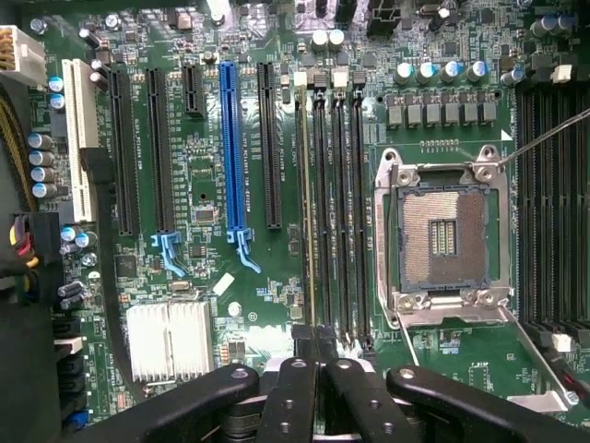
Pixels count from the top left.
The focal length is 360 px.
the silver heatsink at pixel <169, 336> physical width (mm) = 45
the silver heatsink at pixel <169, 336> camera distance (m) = 0.202
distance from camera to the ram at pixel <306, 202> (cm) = 20.6
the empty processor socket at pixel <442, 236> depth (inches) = 8.1
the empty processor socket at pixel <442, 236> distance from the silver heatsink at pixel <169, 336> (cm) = 16.4
